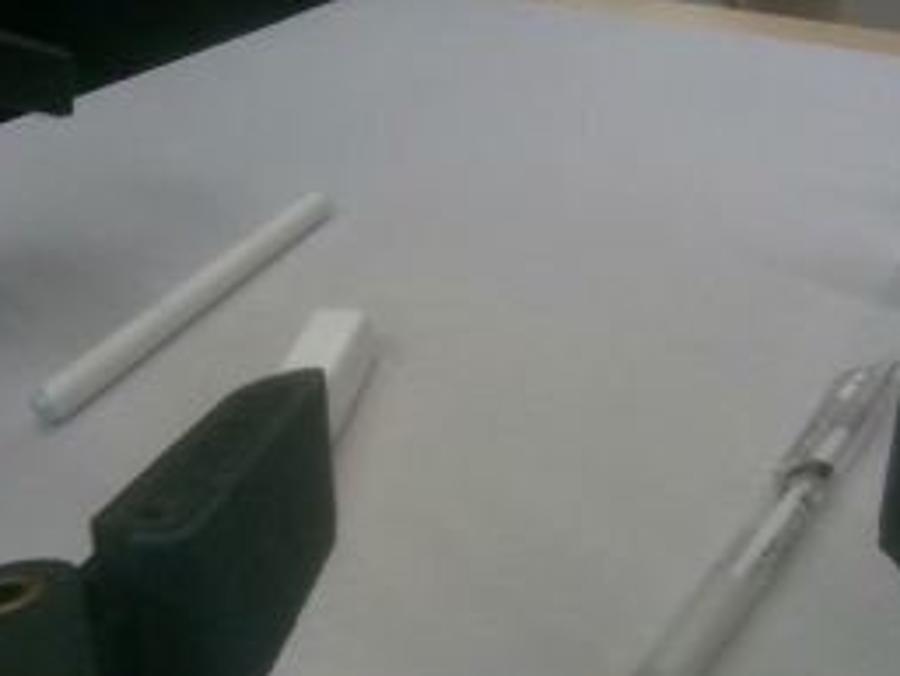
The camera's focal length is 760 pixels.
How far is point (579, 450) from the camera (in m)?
0.222
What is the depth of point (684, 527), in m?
0.198
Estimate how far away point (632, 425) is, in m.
0.227
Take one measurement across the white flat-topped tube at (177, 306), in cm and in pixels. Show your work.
Actual size ~ 14.1 cm
Endpoints: (40, 412), (321, 196)
Size in pixels = sqrt((321 - 40)**2 + (412 - 196)**2) = 354 px
